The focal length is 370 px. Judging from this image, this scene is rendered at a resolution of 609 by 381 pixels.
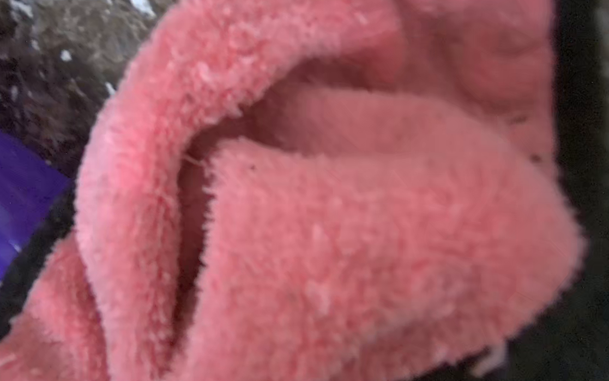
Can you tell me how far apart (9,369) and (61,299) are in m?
0.016

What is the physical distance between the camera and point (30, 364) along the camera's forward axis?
0.063m

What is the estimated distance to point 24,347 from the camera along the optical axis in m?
0.064

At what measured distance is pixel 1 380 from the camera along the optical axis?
0.199 ft

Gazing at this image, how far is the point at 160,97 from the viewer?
6.5 centimetres

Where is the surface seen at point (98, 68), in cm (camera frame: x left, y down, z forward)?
(6.6, -3.6, 10.8)

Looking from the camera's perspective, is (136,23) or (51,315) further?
(136,23)

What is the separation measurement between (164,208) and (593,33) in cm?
10.3

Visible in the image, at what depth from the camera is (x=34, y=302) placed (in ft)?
0.222

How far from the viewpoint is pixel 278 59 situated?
0.071m

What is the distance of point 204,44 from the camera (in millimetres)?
67

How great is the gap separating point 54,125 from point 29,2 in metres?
0.036

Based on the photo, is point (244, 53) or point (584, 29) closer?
point (244, 53)

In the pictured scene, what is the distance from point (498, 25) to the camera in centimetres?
9.5

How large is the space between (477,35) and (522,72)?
0.043ft

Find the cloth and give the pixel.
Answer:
(280, 229)

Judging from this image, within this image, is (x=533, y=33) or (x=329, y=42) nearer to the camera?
(x=329, y=42)

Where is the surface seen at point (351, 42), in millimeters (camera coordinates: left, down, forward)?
(-8, -27, 77)
